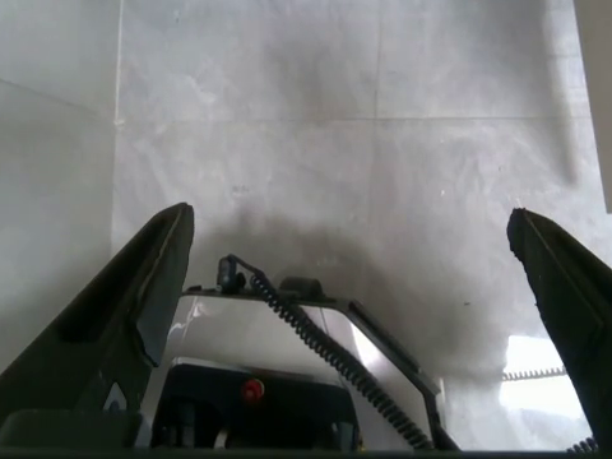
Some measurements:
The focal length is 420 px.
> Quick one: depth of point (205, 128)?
845 millimeters
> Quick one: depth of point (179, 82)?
863 millimeters
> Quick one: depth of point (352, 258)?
745 millimeters
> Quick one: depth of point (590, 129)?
618 millimeters
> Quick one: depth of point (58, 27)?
761 millimeters
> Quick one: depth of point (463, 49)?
682 millimeters
